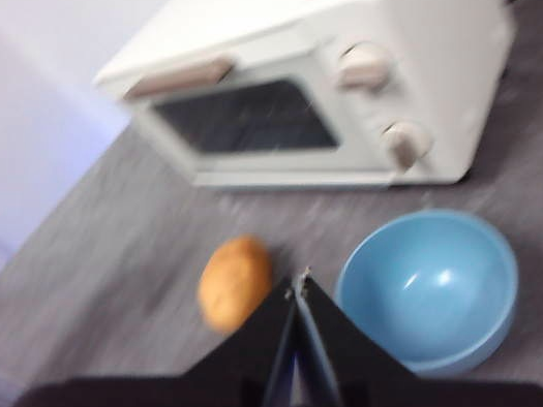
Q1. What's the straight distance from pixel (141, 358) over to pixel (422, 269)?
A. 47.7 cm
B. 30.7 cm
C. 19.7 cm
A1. B

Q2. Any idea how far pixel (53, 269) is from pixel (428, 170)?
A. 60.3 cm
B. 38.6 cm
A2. A

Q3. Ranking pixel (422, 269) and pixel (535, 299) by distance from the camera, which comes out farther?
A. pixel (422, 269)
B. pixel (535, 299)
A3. A

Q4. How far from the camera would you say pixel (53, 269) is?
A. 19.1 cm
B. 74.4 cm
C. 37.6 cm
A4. B

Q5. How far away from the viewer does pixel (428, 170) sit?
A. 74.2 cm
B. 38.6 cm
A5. B

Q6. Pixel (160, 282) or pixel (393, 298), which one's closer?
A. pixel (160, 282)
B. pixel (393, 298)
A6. B

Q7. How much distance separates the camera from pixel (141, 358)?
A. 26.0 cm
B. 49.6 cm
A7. B

